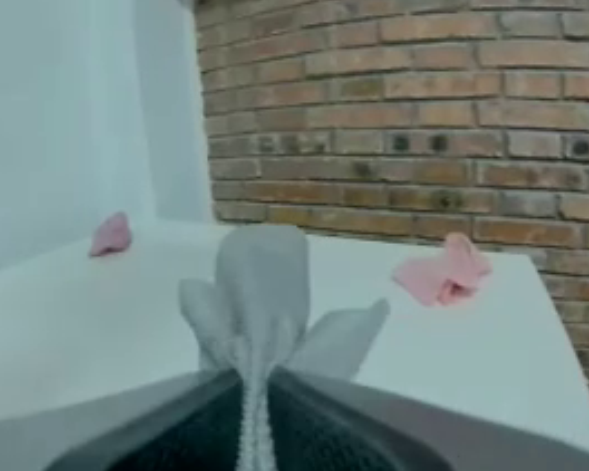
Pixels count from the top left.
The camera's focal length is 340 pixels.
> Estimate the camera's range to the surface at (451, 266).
roughly 40.2 cm
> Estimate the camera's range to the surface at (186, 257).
roughly 52.7 cm
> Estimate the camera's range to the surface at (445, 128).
roughly 65.1 cm
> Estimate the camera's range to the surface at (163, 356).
roughly 29.6 cm
